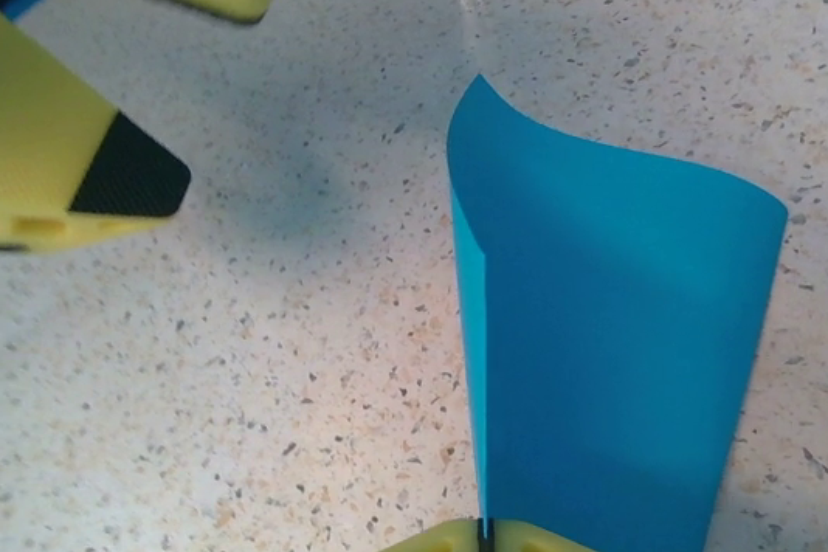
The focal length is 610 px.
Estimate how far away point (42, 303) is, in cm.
24.1
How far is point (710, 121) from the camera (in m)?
0.181
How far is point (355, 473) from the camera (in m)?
0.157
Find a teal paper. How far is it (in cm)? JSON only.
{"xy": [617, 267], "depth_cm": 16.2}
